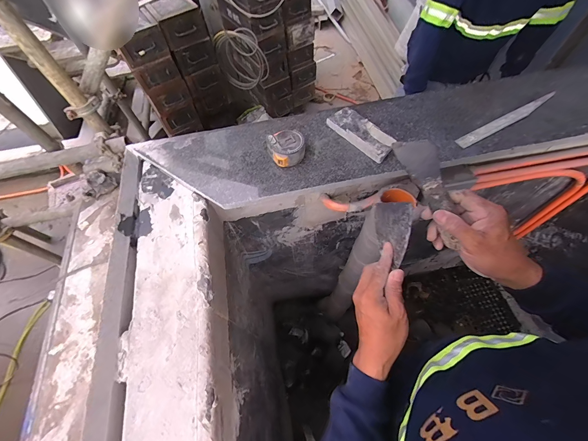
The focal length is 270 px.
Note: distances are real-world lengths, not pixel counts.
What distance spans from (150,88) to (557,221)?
2.012 m

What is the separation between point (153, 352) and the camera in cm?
41.8

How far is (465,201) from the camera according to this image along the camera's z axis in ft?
1.173

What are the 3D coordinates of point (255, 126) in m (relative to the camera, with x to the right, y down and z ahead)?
(-0.086, -0.212, 0.611)

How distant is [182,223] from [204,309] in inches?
6.99

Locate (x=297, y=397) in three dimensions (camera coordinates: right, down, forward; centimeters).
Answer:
(1.7, 86.0, 131.5)

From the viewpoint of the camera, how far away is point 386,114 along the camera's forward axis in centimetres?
60.6

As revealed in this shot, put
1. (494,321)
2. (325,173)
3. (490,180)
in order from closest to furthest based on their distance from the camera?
(325,173) → (490,180) → (494,321)

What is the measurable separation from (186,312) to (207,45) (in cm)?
160.5

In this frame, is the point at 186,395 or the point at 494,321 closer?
the point at 186,395

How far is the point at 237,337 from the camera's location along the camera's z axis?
60.1 cm

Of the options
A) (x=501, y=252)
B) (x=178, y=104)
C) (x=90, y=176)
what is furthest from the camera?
(x=178, y=104)

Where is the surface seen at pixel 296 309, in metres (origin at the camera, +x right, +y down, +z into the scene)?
(0.012, 0.451, 1.366)

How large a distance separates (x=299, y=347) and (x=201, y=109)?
152.6cm

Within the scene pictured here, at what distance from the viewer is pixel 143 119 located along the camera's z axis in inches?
89.03

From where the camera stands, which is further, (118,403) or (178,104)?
(178,104)

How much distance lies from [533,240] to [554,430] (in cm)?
136.1

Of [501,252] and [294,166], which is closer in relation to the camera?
[501,252]

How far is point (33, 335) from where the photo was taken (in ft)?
5.123

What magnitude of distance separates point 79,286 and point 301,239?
0.745m

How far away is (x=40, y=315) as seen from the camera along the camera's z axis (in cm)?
163.2

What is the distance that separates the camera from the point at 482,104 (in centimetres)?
62.0

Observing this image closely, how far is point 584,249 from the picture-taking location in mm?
1024
